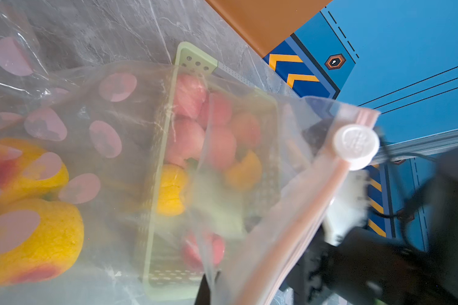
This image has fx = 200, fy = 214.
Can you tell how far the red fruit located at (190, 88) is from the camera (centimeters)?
29.9
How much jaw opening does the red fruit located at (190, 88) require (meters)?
0.046
